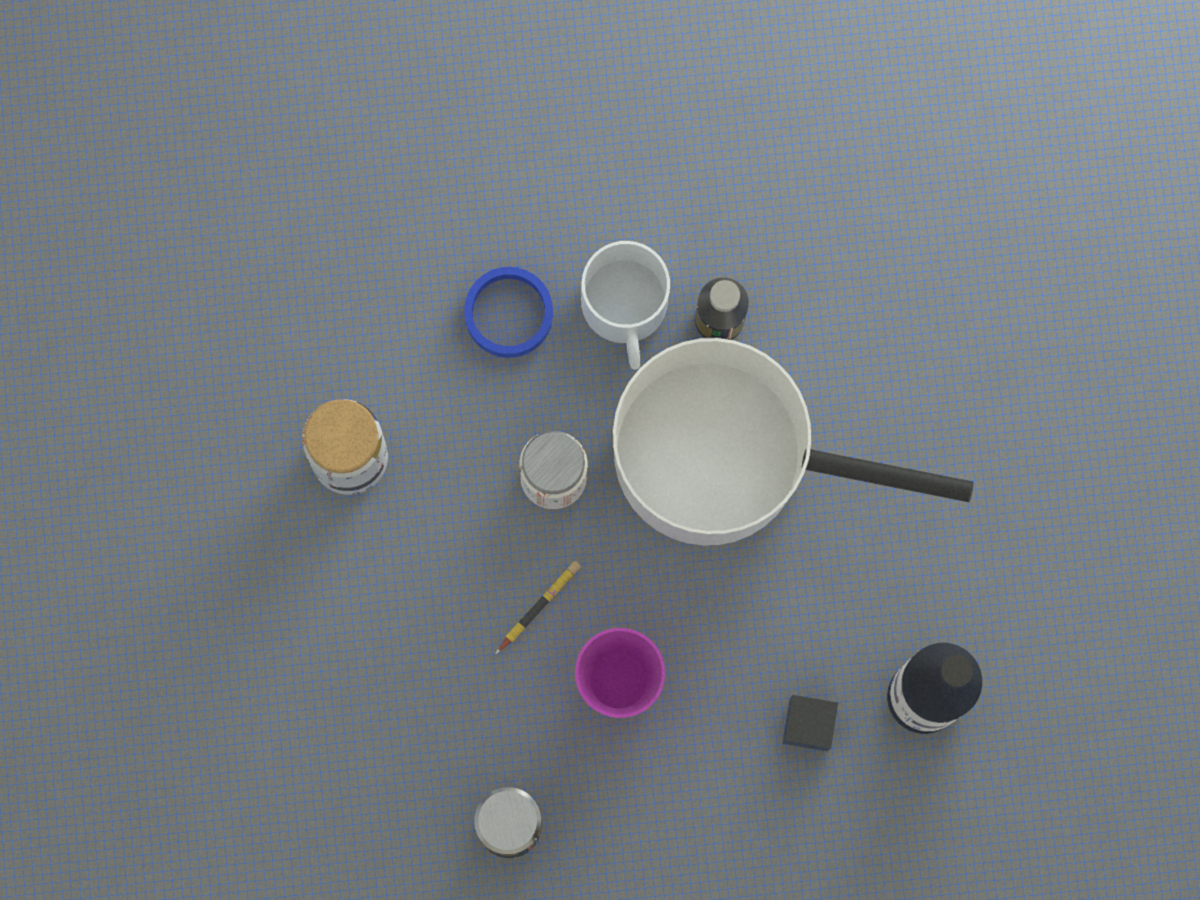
### how far away is the mug at <625, 294> from the camera in this shot
[metres] Leave out the unit.
3.60

### how far away is point <707, 511> from the camera in this shot
[metres] Leave out the unit.
3.56

### how far away is the jar at <553, 469> from the camera in this shot
[metres] Leave out the unit.
3.46

### how far away is the bottle at <934, 688> from the camera in this shot
[metres] Leave out the unit.
3.31

### how far away is point <753, 595> from the camera in this shot
[metres] Leave out the unit.
3.55

### how far away is point <662, 394> from the camera in this shot
[metres] Leave out the unit.
3.58

### Q: distance between point <698, 316> and the mug at <625, 294>, in metres? Leave out the unit.
0.10

